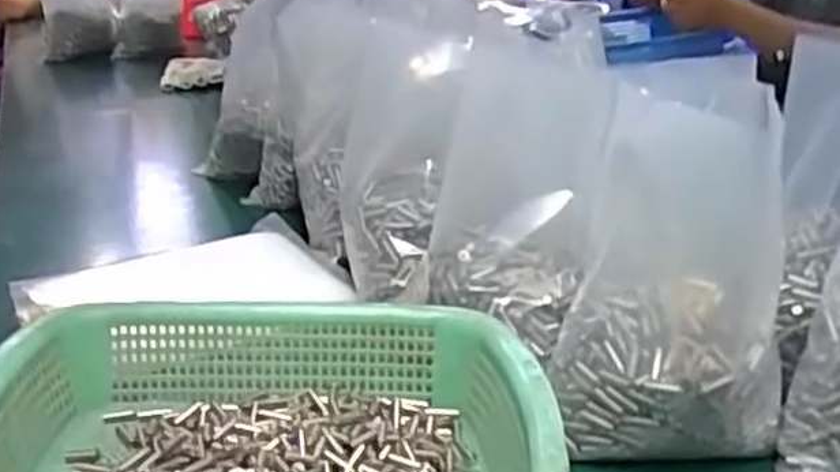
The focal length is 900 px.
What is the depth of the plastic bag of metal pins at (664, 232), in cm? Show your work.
Endpoints: (670, 61), (662, 458)
True size ~ 23.5 cm
Apparent size = sqrt((670 - 662)**2 + (458 - 61)**2) = 397 px
Distance from the camera = focal length * true size / apparent size = 900 * 23.5 / 397 = 53.3 cm
